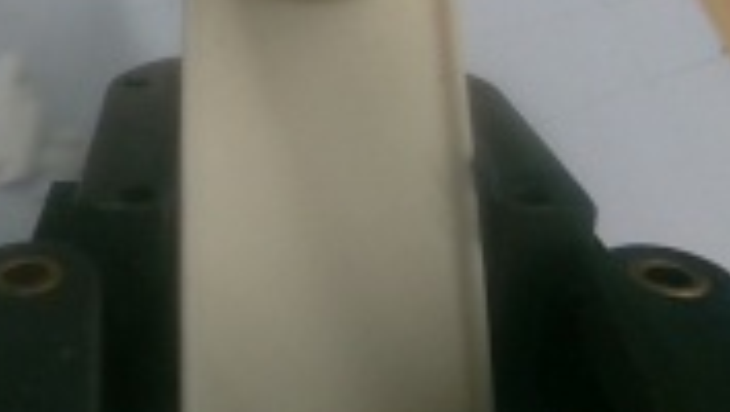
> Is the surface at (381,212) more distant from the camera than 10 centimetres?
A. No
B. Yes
A. No
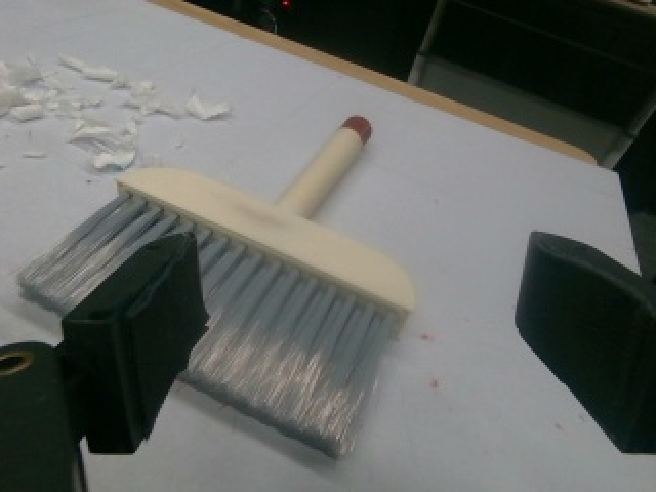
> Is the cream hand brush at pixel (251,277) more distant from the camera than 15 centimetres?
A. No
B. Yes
B. Yes
